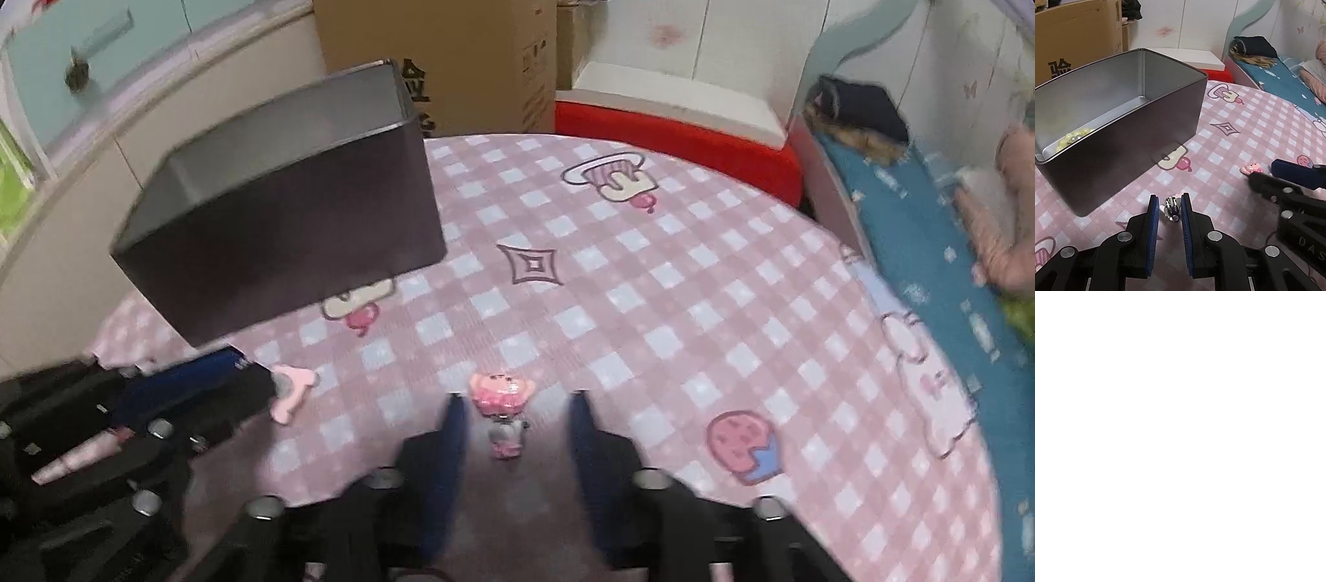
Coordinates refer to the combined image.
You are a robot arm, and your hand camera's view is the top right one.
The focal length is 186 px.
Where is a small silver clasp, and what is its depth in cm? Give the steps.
Position in the image: (1171, 208)
Edges: (1171, 196), (1171, 221)
Apparent size = 221 - 196 = 25 px
Real size ≈ 1.8 cm
Depth = focal length × real size / apparent size = 186 × 1.8 / 25 = 13.4 cm
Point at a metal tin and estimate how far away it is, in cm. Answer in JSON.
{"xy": [1123, 143], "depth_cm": 11.6}
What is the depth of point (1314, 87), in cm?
100.2
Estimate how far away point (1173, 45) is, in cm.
124.4
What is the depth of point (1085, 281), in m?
0.063
